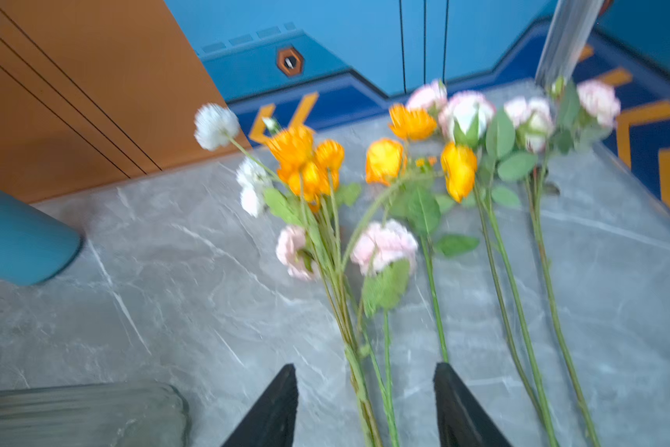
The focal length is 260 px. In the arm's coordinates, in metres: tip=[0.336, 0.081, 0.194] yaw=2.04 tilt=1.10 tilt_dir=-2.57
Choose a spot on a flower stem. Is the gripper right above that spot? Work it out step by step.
Flower stem: pixel (425, 237)
Where the gripper would land: (402, 406)
Gap right in the image ≈ 0.042 m
Gap up in the image ≈ 0.160 m
Image right, in the arm's axes = (cos(yaw), sin(yaw)) = (cos(2.04), sin(2.04)) = (-0.452, 0.892)
Image up, in the arm's axes = (-sin(yaw), cos(yaw)) = (-0.892, -0.452)
Move = gap right × image right + gap up × image up = 0.042 × (-0.452, 0.892) + 0.160 × (-0.892, -0.452) = (-0.162, -0.035) m
Target = tip + move = (0.336, 0.081) + (-0.162, -0.035) = (0.174, 0.046) m
Distance to move = √((-0.162)² + (-0.035)²) = 0.166 m
Lined up (within 0.02 m)? 0.166 ≥ 0.02, so no
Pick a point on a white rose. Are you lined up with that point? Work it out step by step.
White rose: pixel (599, 101)
Where the gripper would land: (402, 406)
Gap right in the image ≈ 0.280 m
Gap up in the image ≈ 0.301 m
Image right, in the arm's axes = (cos(yaw), sin(yaw)) = (cos(2.04), sin(2.04)) = (-0.452, 0.892)
Image up, in the arm's axes = (-sin(yaw), cos(yaw)) = (-0.892, -0.452)
Move = gap right × image right + gap up × image up = 0.280 × (-0.452, 0.892) + 0.301 × (-0.892, -0.452) = (-0.395, 0.114) m
Target = tip + move = (0.336, 0.081) + (-0.395, 0.114) = (-0.059, 0.195) m
Distance to move = √((-0.395)² + 0.114²) = 0.411 m
Lined up (within 0.02 m)? 0.411 ≥ 0.02, so no
